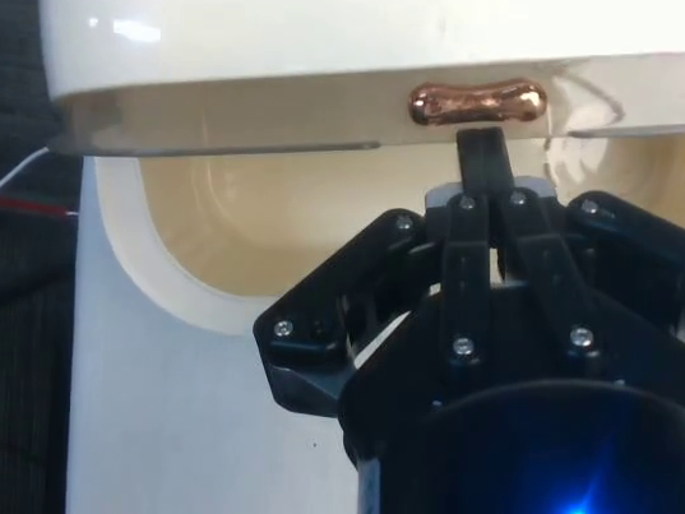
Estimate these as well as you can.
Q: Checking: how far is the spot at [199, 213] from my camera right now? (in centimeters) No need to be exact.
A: around 51 cm
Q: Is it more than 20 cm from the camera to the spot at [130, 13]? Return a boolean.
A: true
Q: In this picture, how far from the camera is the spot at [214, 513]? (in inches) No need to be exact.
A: around 23 in
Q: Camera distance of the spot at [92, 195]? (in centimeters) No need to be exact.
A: around 55 cm
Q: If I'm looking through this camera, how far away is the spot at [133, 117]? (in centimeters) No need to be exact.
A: around 26 cm
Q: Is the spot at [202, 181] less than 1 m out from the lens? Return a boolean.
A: true
